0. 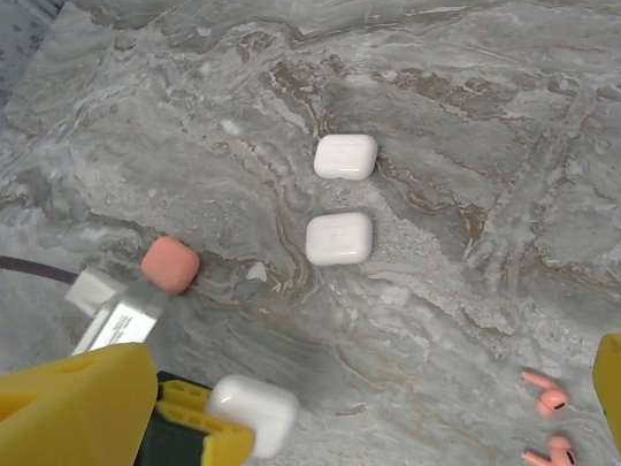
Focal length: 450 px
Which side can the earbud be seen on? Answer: Right.
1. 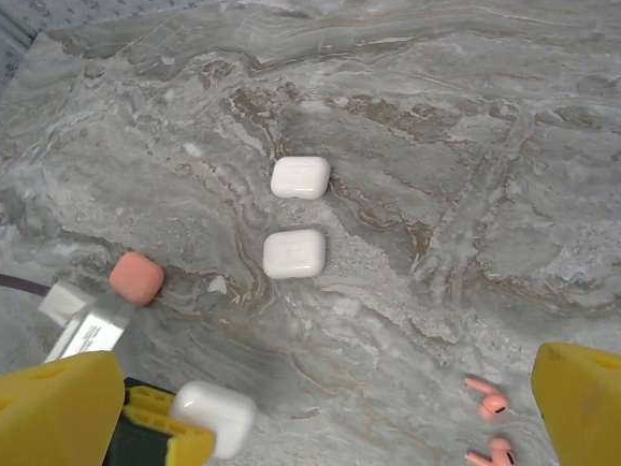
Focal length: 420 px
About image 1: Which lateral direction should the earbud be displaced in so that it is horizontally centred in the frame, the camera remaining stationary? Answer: Left.
